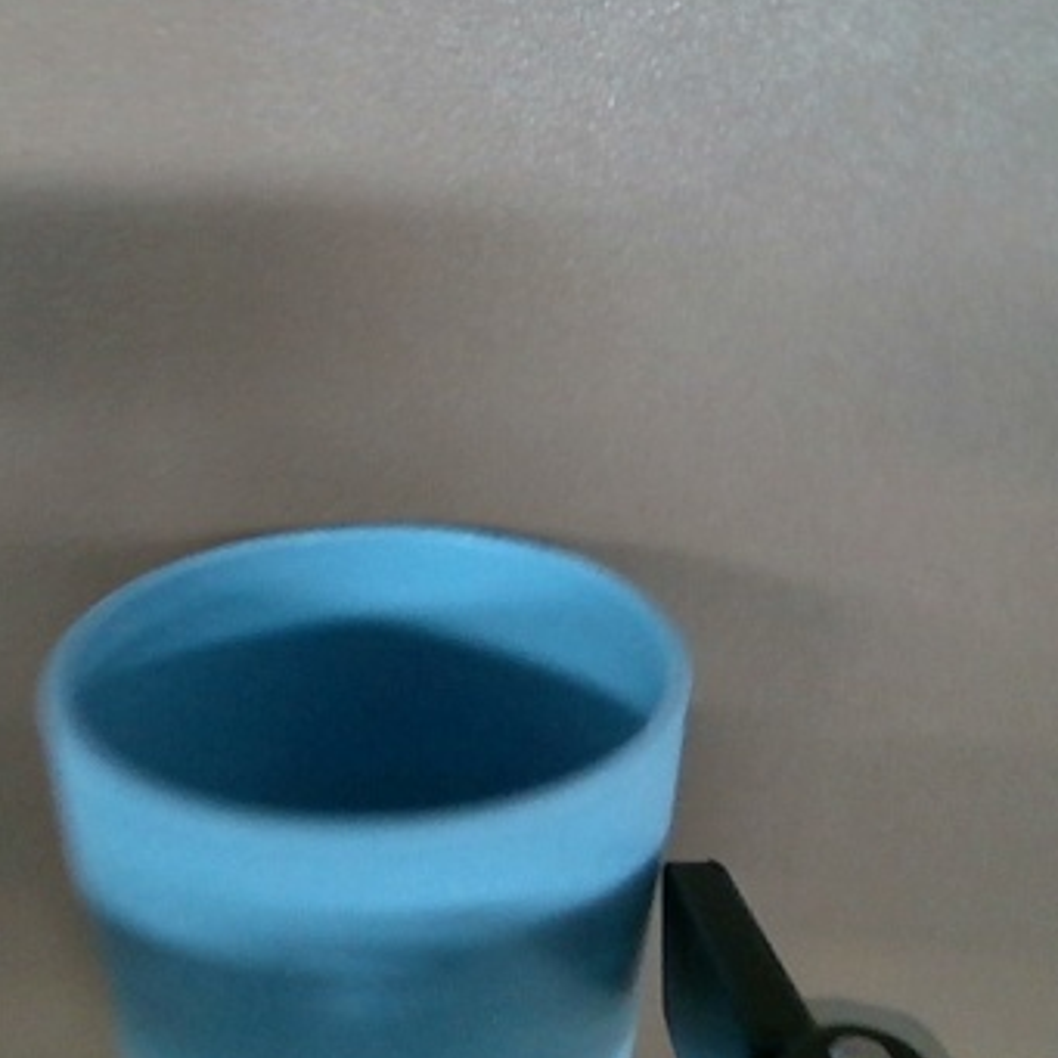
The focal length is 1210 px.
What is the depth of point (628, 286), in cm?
17.2
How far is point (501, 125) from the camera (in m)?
0.167
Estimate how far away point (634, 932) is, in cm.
14.5
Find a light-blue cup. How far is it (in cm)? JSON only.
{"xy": [367, 761], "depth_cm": 18.8}
